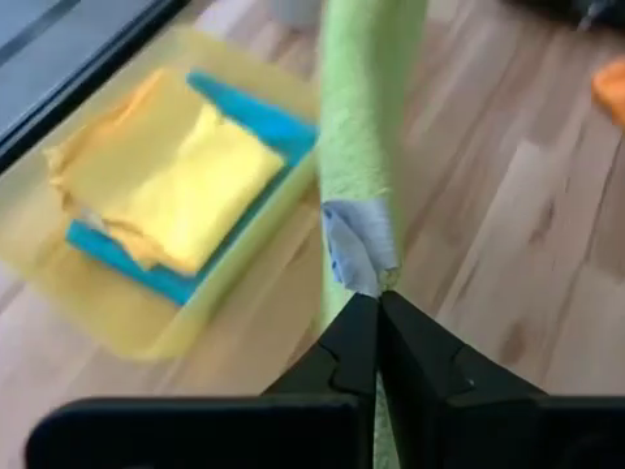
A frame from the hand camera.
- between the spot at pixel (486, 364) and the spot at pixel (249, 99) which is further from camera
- In terms of distance to the camera, between the spot at pixel (486, 364) and the spot at pixel (249, 99) the larger belongs to the spot at pixel (249, 99).
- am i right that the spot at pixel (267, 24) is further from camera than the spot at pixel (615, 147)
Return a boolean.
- true
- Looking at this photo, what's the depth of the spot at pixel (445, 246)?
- From where the picture was taken, the spot at pixel (445, 246) is about 37.1 cm away.
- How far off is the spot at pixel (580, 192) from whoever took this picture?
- The spot at pixel (580, 192) sits 38.6 cm from the camera.
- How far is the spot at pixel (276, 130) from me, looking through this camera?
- The spot at pixel (276, 130) lies at roughly 39.6 cm from the camera.
